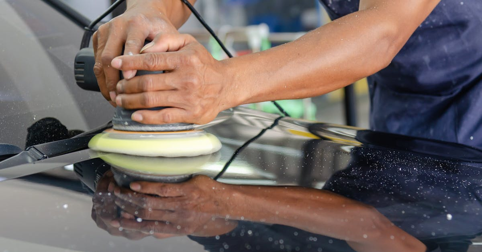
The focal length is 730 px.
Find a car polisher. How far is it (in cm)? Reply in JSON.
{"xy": [139, 132], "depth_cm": 93.4}
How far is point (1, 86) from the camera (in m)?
1.024
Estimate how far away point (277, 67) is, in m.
0.954
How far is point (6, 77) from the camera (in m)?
1.039
